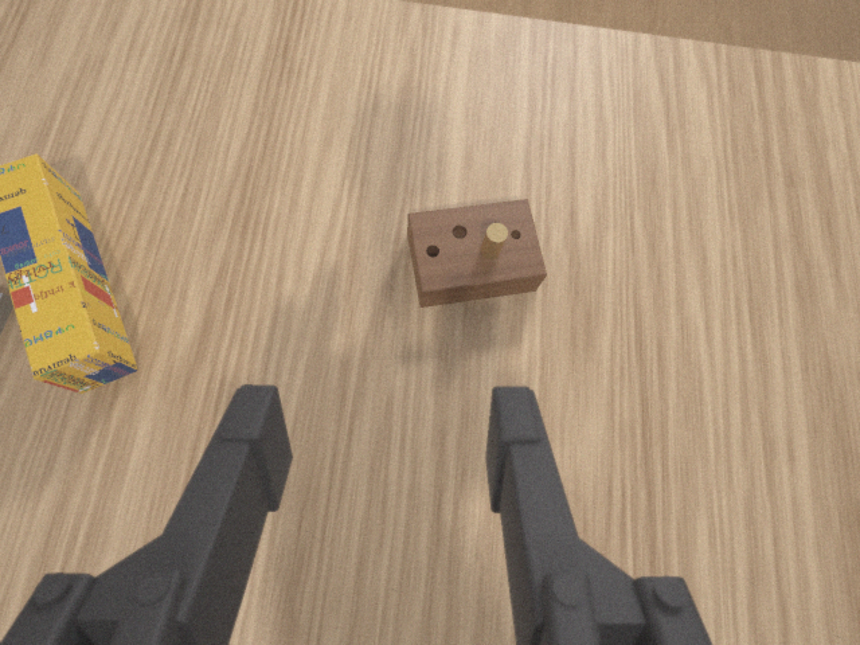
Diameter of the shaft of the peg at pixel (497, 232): 1.0 cm
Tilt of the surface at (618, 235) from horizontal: 0 degrees
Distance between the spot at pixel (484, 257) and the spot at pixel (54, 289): 19.1 cm
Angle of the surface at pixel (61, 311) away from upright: 90 degrees
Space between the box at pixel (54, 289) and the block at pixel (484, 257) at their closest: 14.0 cm
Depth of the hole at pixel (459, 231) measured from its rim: 0.5 cm
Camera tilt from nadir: 18 degrees
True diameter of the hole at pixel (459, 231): 0.7 cm
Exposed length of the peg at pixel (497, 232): 1.9 cm
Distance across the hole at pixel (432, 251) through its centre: 0.7 cm
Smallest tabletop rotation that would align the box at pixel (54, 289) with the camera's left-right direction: 64 degrees
